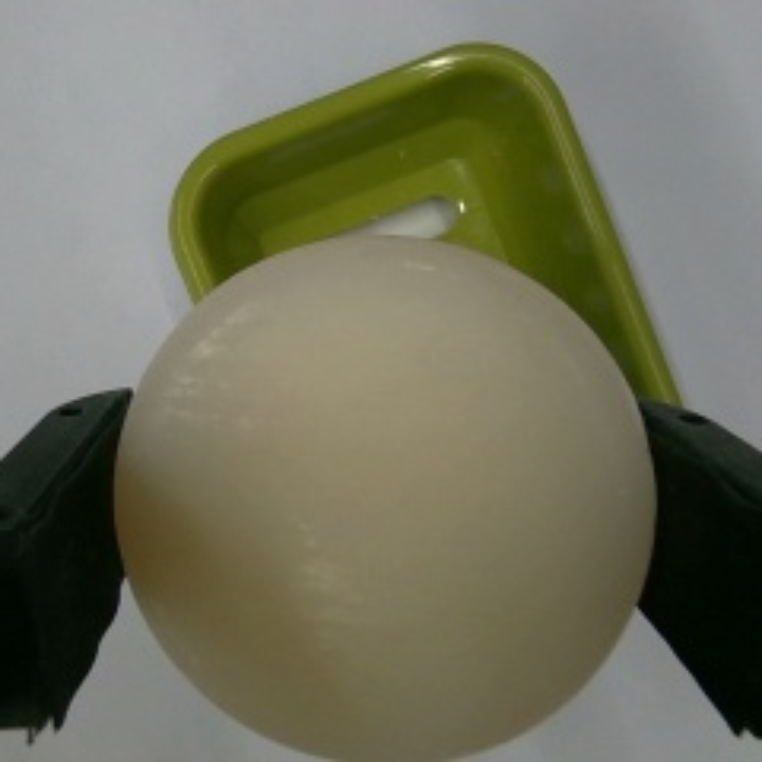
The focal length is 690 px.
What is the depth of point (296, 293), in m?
0.08
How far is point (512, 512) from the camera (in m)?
0.07
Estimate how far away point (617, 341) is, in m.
0.16
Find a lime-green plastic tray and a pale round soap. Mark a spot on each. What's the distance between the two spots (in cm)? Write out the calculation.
Lime-green plastic tray: pixel (449, 131), depth ~ 17.2 cm
Pale round soap: pixel (388, 500), depth ~ 7.6 cm
Offset in the image plane ~ 8.0 cm
Depth offset = 17.2 - 7.6 = 9.6 cm
Total distance = sqrt(offset in the image plane**2 + depth offset**2) = sqrt(8.0**2 + 9.6**2) = 12.5 cm
